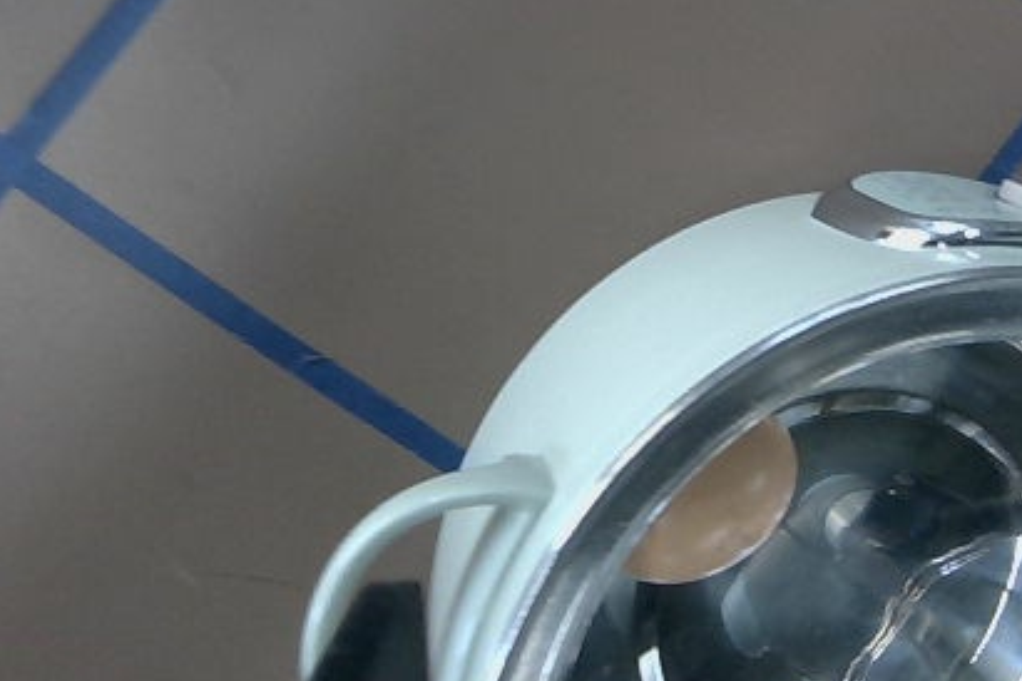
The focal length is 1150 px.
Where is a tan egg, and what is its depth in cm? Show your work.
Position in the image: (724, 513)
Edge pixels: (655, 582), (792, 445)
Apparent span = √((792 - 655)² + (582 - 445)²) = 194 px
Physical span ≈ 5.3 cm
Depth = focal length × physical span / apparent span = 1150 × 5.3 / 194 = 31.4 cm
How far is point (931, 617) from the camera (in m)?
0.357
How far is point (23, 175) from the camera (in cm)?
32.3
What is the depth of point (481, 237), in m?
0.351
